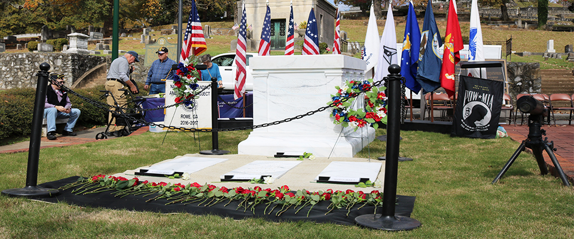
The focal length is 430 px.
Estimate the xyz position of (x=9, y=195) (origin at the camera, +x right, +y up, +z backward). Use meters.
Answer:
(-2.84, -0.78, -4.36)

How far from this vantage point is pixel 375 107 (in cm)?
676

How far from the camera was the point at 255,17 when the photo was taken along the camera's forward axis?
32.2 m

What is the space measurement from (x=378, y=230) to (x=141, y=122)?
3904mm

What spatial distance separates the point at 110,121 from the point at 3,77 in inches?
774

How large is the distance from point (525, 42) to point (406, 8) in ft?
66.9

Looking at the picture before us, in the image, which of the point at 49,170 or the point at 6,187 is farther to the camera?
the point at 49,170

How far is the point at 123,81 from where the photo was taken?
31.7ft

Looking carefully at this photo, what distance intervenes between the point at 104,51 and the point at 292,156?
2780cm

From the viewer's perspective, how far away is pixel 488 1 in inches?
2068

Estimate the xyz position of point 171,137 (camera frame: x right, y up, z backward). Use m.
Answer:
(-2.53, -0.39, -9.34)

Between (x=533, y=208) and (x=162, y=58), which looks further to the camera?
(x=162, y=58)

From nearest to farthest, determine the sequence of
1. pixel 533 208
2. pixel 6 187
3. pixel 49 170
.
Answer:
pixel 533 208 → pixel 6 187 → pixel 49 170

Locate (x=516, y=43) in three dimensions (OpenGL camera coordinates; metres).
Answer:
(22.38, 7.44, -41.66)

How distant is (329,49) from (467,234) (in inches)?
1184

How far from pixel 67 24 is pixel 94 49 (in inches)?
823

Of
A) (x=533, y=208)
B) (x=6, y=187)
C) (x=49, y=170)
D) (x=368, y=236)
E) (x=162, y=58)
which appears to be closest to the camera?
(x=368, y=236)

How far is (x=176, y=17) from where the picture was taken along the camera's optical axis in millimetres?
55625

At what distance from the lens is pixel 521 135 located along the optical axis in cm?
907

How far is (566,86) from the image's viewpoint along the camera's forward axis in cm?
2083

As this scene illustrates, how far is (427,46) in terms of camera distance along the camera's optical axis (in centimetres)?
964

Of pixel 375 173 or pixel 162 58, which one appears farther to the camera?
pixel 162 58

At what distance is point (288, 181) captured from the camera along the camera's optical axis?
507 cm
